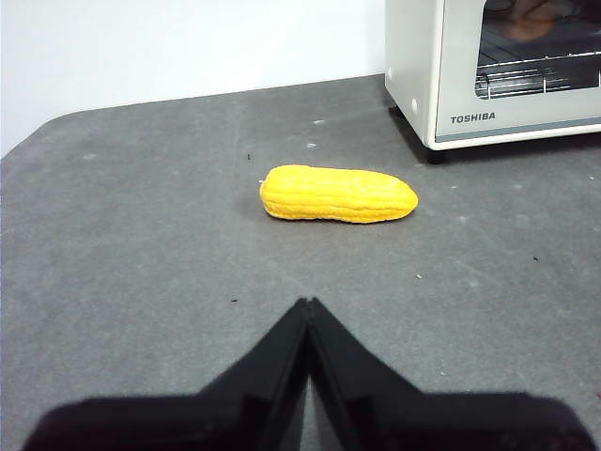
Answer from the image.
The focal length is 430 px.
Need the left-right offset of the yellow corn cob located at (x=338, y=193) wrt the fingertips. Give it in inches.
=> Right by 1.0 inches.
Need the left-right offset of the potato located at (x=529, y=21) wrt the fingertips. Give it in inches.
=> Right by 7.1 inches.
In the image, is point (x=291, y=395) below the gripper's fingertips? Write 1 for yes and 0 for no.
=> 1.
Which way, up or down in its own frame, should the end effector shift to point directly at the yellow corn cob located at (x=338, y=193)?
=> Down.
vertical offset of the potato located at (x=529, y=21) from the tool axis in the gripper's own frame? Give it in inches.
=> Up by 4.2 inches.
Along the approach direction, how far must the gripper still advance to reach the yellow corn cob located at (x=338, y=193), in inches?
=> 9.3 inches.
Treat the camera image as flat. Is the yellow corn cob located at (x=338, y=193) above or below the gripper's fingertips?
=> Above.
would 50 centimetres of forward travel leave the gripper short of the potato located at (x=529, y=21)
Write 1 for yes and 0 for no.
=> 0
